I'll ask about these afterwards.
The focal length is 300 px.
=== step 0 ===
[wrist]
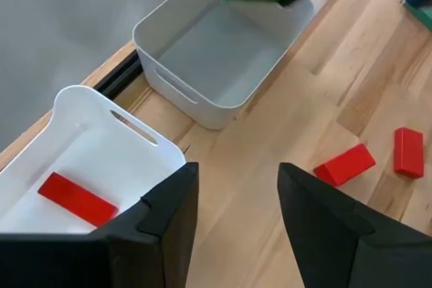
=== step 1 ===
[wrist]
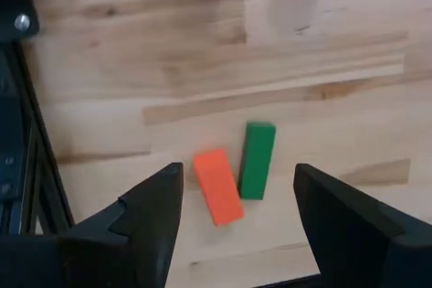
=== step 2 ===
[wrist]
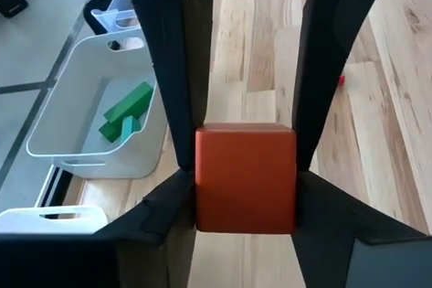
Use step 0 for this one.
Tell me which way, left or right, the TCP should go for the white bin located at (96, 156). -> left
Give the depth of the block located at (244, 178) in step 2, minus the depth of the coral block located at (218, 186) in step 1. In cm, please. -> -17.3 cm
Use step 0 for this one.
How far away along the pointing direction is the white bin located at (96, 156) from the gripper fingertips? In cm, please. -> 19.6 cm
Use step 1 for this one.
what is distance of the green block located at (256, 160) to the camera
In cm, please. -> 27.8 cm
